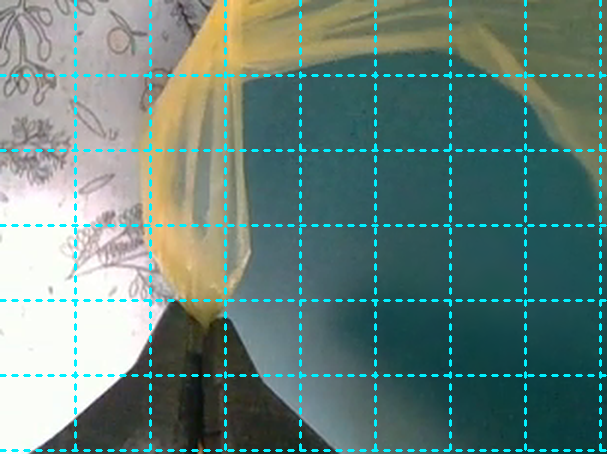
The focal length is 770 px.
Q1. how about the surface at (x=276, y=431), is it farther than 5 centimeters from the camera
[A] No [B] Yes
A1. B

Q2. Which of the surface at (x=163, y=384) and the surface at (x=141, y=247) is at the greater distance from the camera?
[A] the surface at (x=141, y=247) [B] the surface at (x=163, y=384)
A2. A

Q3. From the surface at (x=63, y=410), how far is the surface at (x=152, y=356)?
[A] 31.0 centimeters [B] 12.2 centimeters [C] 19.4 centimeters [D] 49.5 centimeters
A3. B

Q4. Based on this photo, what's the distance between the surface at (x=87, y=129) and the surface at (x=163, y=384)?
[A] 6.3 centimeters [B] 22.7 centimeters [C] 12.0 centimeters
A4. C

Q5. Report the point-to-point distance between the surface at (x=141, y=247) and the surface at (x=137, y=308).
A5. 1.9 centimeters

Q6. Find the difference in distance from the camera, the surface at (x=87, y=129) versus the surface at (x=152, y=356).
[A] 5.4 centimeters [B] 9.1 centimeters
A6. B

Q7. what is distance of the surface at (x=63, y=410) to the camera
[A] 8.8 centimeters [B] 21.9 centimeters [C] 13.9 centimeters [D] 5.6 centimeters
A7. B

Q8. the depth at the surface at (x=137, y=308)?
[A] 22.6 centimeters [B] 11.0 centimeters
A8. A

